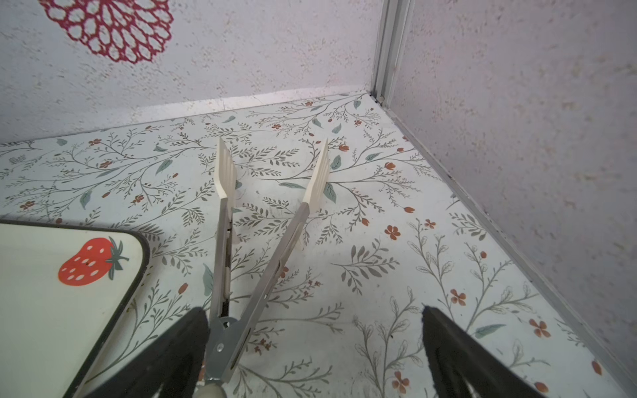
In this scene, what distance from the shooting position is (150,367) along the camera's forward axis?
0.211 ft

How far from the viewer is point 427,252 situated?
0.761 ft

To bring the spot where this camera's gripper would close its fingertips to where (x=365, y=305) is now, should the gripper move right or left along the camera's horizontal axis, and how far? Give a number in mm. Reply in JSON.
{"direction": "right", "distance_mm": 46}

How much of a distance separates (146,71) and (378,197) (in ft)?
1.47

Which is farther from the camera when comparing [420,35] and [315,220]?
[420,35]

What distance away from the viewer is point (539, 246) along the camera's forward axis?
257 mm

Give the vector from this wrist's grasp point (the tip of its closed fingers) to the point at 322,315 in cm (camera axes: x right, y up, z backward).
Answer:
(0.6, -5.0, -10.1)

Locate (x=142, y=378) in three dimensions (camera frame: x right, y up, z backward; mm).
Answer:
(-48, -48, -61)

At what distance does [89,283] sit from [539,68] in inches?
19.15

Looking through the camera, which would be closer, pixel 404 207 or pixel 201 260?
pixel 201 260

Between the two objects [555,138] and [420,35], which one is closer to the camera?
[555,138]

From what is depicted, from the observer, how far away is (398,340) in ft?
0.60

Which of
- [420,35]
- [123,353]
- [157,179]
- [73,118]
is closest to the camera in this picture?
[123,353]

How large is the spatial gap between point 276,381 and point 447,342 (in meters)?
0.14

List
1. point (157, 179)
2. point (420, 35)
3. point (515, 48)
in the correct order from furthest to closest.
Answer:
point (420, 35), point (157, 179), point (515, 48)

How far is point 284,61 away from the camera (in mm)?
438

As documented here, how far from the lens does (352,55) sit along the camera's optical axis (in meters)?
0.46

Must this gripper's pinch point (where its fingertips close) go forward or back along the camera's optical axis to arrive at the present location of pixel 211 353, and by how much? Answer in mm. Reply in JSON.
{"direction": "forward", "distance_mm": 51}

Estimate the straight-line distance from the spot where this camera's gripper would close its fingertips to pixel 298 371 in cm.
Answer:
11.0

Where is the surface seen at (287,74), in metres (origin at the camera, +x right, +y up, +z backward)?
(-0.060, 0.229, -0.454)

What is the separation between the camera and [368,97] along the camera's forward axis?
1.478 feet

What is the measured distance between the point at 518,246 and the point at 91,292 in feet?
1.54

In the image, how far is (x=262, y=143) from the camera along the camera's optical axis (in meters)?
0.36

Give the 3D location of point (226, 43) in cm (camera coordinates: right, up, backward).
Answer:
(-16.1, 25.1, -39.7)

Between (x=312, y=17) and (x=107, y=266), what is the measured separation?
1.493 feet

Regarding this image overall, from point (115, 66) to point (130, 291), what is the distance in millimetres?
385

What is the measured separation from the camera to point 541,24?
214 millimetres
